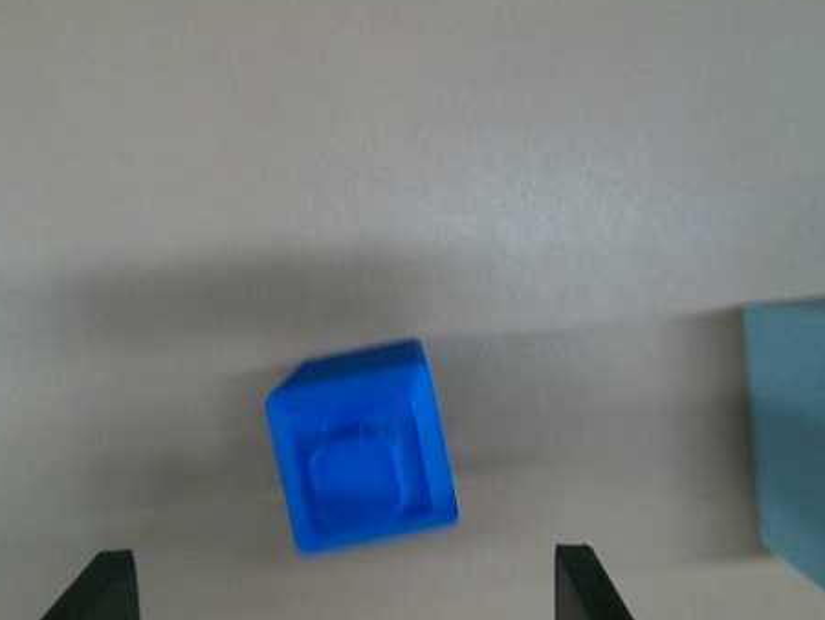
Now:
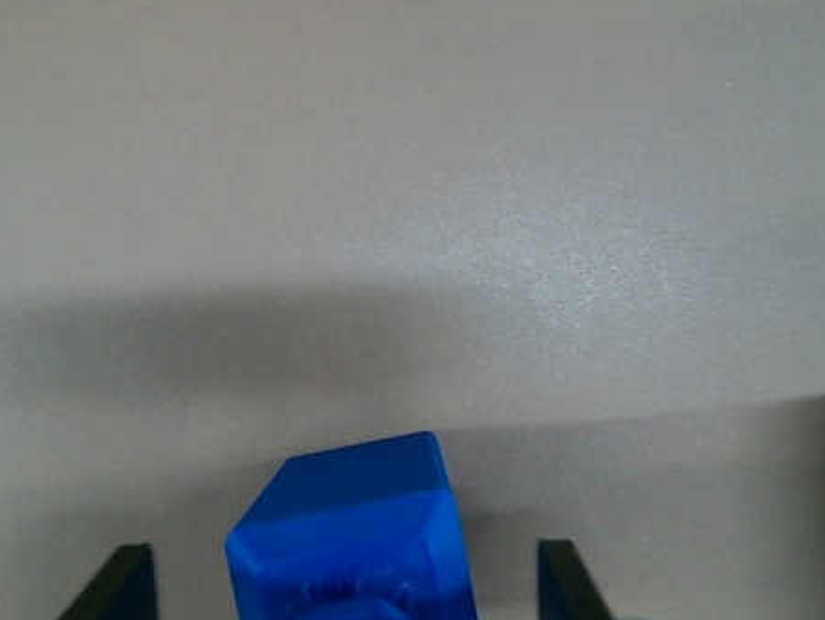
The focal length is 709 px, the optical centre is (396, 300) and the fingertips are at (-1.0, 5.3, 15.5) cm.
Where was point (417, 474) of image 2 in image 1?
[403, 360]
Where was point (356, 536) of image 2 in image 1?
[358, 398]
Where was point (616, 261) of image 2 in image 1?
[564, 201]
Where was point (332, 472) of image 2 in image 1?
[339, 366]
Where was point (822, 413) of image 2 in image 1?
[726, 323]
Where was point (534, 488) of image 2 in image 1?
[498, 381]
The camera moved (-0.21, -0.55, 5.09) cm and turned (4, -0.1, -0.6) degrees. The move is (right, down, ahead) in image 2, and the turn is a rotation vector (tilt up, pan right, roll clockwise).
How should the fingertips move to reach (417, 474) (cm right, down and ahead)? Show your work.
Match in image 1: (403, 360)
Lens distortion: small
With the camera's turn undone = (403, 360) rotated by (-4, 0.1, 0.6) degrees = (403, 410)
Shift in y = 410 - 474 = -64 px
Pixels from centre = 410 - 300 = 110 px
Depth = (focal length * move down - pixels from centre * move ahead) / shift = (709 * (-0.55) - 110 * 5.09) / (-64) = (-389.95 - 559.9) / (-64) = -949.85 / (-64) = 14.8 cm
Right of the camera = (x - centre x) * depth / focal length = (417 - 396) * 14.8 / 709 = 0.4 cm
Down from the camera = (y - centre y) * depth / focal length = (474 - 300) * 14.8 / 709 = 3.6 cm
Offset = (right, down, depth) - fingertips = (0.4, 3.6, 14.8) - (-1.0, 5.3, 15.5) = (1.4, -1.7, -0.7) cm
Between the fingers? maybe
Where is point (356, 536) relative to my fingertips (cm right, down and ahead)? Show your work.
Match in image 1: (358, 398)
Lens distortion: small
With the camera's turn undone = (358, 398) rotated by (-4, 0.1, 0.6) degrees = (357, 449)
Shift in y = 449 - 536 = -87 px
Pixels from centre = 449 - 300 = 149 px
Depth = (focal length * move down - pixels from centre * move ahead) / shift = (709 * (-0.55) - 149 * 5.09) / (-87) = (-389.95 - 758.41) / (-87) = -1148.36 / (-87) = 13.2 cm
Right of the camera = (x - centre x) * depth / focal length = (356 - 396) * 13.2 / 709 = -0.7 cm
Down from the camera = (y - centre y) * depth / focal length = (536 - 300) * 13.2 / 709 = 4.4 cm
Offset = (right, down, depth) - fingertips = (-0.7, 4.4, 13.2) - (-1.0, 5.3, 15.5) = (0.3, -0.9, -2.3) cm
Between the fingers? maybe
